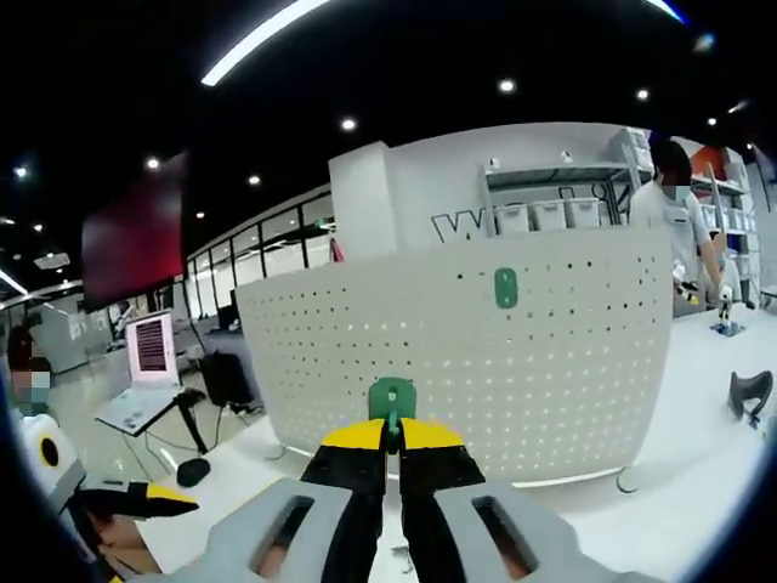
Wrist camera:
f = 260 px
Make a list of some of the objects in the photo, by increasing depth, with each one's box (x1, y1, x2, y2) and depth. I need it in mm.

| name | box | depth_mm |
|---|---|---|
| white pegboard | [237, 227, 671, 482] | 257 |
| white storage bin | [565, 198, 601, 228] | 1579 |
| white storage bin | [529, 200, 567, 231] | 1754 |
| white storage bin | [495, 203, 529, 233] | 1880 |
| gray metal shelf | [486, 163, 651, 193] | 1988 |
| black office chair | [199, 352, 254, 413] | 2114 |

